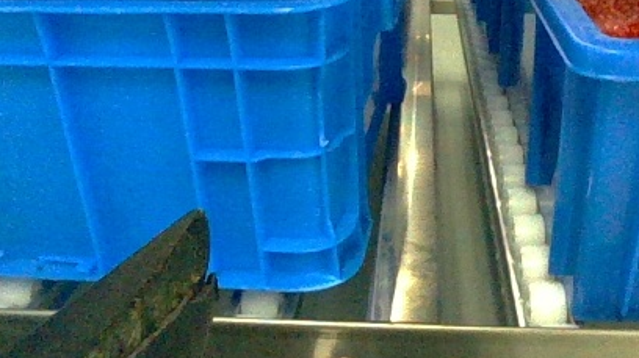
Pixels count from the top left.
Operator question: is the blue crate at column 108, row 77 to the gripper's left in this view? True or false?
True

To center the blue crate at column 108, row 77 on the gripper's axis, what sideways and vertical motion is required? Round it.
Left by 0.16 m; down by 0.08 m

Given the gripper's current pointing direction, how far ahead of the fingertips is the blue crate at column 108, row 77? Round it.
0.18 m

